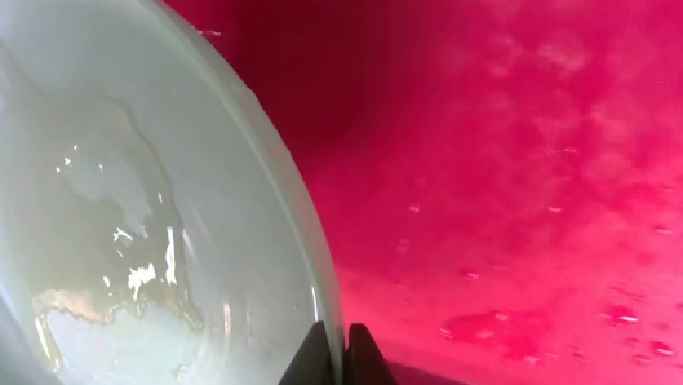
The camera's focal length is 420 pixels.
Input: Which is farther out, pixel column 585, row 31 or pixel column 137, row 79? Tell me briefly.
Output: My answer is pixel column 585, row 31.
Input: Which is farther out, pixel column 532, row 123 or pixel column 226, row 0? Tell me briefly.
Output: My answer is pixel column 226, row 0.
Input: Looking at this photo, what's the depth of pixel column 461, row 74? I need it in cm. Tell me briefly.
Output: Around 14.1 centimetres.
Input: Camera distance of pixel column 434, row 93? I need it in cm. Tell me briefly.
Output: That's 14.7 centimetres.
Input: Find the distance between pixel column 672, row 337 and the camera. I need it in cm. Tell me briefly.
Output: Somewhere near 13.3 centimetres.
